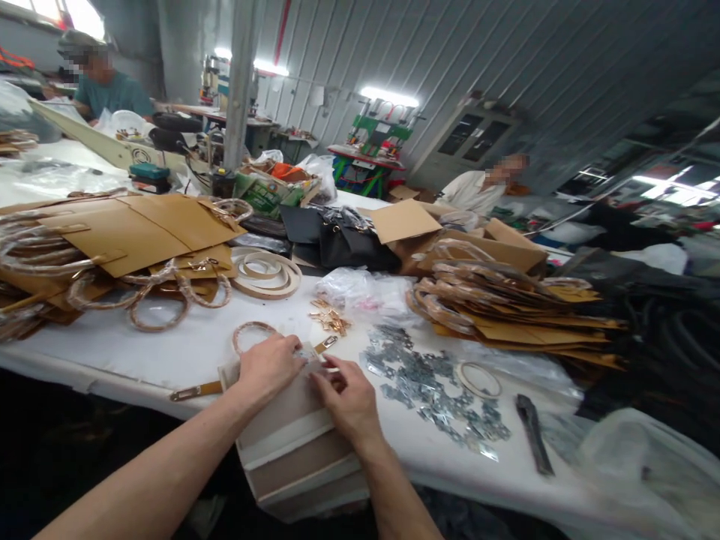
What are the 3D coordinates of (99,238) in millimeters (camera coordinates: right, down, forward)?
(-439, -75, 297)

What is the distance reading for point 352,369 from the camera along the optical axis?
0.389 meters

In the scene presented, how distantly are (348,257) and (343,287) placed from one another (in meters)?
0.115

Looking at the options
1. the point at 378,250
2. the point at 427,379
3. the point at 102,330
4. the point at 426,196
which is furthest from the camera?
the point at 426,196

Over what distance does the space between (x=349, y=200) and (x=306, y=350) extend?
1.349 meters

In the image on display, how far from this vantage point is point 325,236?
70.4 cm

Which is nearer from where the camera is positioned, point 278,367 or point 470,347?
point 278,367

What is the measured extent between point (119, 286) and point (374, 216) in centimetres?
78.3

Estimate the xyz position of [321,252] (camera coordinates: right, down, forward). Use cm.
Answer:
(-11.6, -7.0, 69.6)

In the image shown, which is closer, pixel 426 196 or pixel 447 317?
pixel 447 317

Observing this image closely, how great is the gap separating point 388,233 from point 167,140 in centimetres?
90.4

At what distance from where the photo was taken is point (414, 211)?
0.806 metres

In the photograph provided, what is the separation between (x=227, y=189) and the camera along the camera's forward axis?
0.693 m

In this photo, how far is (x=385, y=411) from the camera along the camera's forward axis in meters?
0.442

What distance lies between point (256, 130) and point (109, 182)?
3985 millimetres

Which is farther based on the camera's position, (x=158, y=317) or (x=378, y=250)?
(x=378, y=250)

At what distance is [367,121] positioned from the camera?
3221mm

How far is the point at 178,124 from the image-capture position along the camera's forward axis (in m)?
0.689

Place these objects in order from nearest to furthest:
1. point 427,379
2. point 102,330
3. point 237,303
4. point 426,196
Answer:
point 102,330
point 237,303
point 427,379
point 426,196

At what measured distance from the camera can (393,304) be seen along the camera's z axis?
2.016ft

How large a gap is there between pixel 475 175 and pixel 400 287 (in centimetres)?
224.9

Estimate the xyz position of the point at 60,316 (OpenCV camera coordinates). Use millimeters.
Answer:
(-463, 99, 254)

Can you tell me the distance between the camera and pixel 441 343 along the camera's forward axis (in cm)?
66.0
